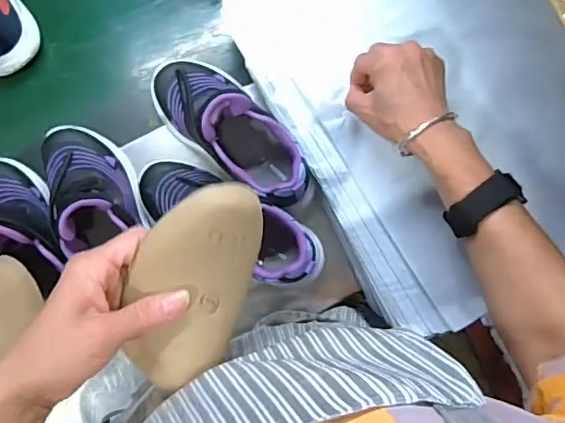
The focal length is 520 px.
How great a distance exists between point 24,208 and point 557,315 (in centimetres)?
48.0

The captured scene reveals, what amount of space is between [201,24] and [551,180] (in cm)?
42.5

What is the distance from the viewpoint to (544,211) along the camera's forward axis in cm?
52.5

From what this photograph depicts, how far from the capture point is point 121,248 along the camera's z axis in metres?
0.339

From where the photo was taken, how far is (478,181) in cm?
40.6

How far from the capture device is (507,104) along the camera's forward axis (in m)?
0.534

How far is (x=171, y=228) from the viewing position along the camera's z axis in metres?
0.335

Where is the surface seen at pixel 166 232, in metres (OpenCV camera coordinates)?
(-0.075, 0.014, 0.336)

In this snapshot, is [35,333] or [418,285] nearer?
[35,333]

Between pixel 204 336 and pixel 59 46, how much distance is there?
0.433 meters

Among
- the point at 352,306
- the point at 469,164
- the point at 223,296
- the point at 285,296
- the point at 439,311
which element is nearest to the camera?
the point at 223,296

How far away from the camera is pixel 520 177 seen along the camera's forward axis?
0.531 metres

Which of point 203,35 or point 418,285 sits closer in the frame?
point 418,285

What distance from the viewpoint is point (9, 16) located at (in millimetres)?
553

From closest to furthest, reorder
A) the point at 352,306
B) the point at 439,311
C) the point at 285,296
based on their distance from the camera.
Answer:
the point at 439,311 → the point at 352,306 → the point at 285,296

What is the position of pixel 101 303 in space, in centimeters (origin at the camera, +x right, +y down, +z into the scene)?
(-11.5, 5.8, 33.2)

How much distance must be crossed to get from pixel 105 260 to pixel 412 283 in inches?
12.03

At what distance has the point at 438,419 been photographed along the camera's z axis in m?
0.231

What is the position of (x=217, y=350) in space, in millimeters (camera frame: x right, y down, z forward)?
(-45, 96, 361)

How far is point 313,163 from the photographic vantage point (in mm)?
535

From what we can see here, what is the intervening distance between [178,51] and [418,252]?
0.362 metres

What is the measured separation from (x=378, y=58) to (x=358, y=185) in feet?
0.430

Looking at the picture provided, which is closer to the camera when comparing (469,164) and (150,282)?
(150,282)
